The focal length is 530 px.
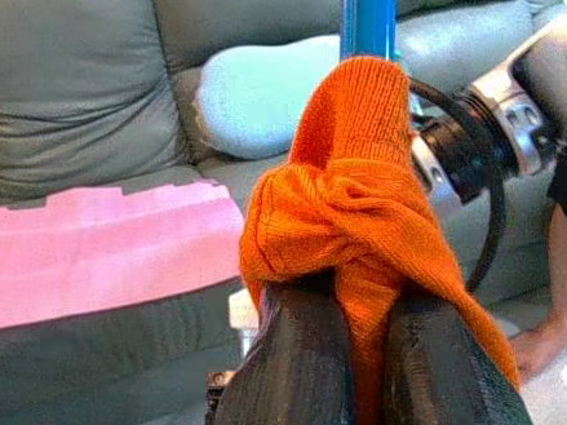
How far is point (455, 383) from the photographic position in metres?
0.06

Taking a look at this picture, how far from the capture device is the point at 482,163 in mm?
290

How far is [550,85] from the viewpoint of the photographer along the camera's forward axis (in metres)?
0.28

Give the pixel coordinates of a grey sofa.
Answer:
(49, 54)

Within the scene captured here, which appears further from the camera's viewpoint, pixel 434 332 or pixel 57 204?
pixel 57 204

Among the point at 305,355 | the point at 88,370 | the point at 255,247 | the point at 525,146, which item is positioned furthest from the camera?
the point at 88,370

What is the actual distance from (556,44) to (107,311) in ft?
2.39

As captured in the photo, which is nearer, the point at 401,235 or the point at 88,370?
the point at 401,235

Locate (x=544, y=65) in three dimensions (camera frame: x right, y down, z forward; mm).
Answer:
(143, -81, 282)

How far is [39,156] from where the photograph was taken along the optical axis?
1129mm

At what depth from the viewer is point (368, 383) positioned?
7.4 cm

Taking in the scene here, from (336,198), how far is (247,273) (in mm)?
22

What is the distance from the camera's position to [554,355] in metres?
1.05

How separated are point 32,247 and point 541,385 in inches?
40.20

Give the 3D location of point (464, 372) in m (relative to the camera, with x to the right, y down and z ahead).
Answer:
(0.022, 0.020, 0.061)

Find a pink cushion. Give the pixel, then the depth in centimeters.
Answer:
[49,261], 89.3 centimeters

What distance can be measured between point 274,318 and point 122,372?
918mm

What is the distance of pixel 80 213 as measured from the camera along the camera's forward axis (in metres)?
1.01

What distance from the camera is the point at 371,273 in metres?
0.08
